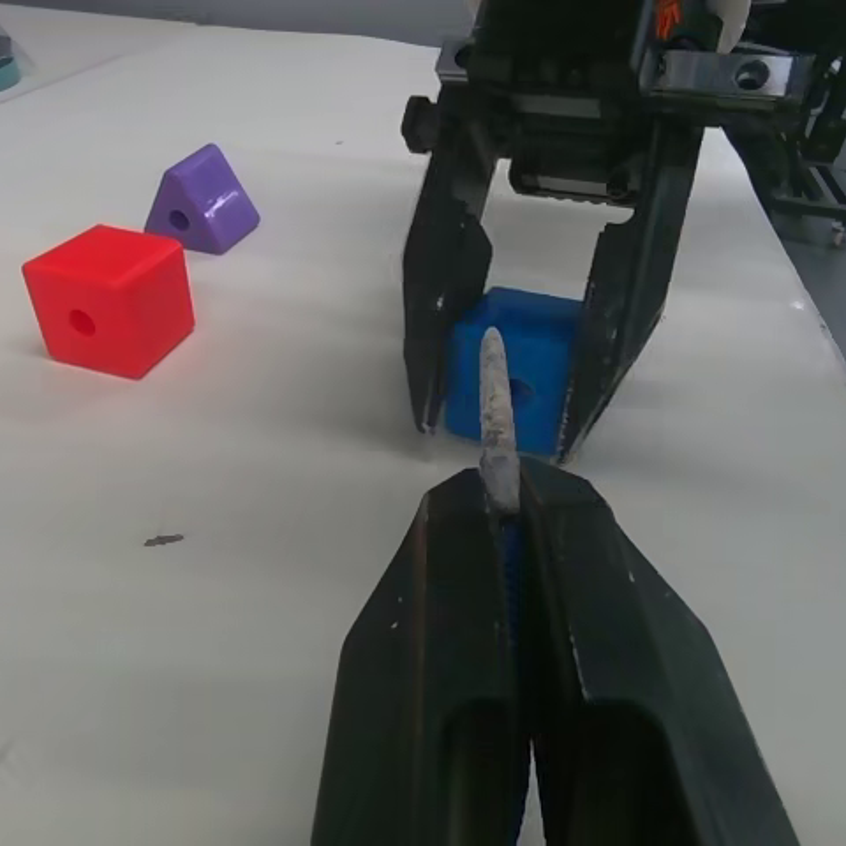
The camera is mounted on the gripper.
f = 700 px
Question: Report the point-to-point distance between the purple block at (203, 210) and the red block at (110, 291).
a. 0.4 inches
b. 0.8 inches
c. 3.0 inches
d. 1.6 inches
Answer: c

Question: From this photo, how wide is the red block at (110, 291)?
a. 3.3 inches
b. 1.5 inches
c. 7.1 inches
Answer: b

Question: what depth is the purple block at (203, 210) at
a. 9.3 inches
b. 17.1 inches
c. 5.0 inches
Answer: a

